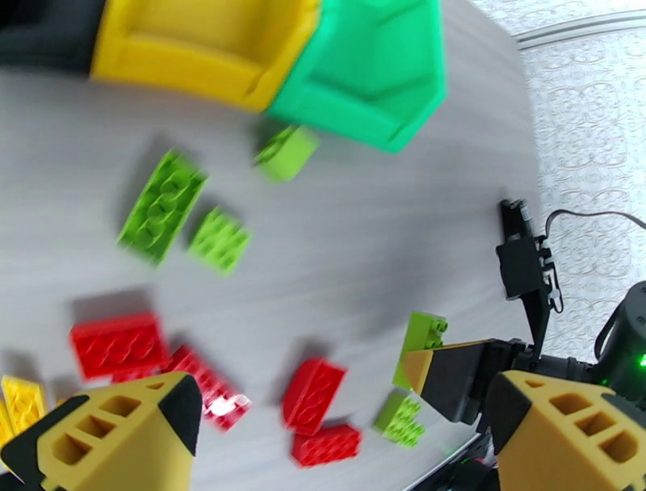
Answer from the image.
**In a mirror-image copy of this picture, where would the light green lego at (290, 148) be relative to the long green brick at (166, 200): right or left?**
left

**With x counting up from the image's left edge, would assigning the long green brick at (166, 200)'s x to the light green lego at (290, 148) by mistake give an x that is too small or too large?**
too small

